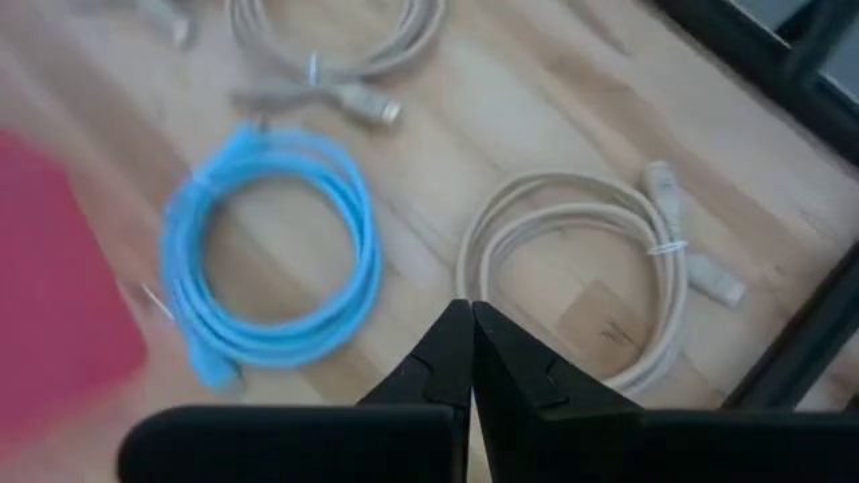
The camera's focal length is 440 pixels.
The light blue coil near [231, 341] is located 0.194 metres from the end effector's fingertips.
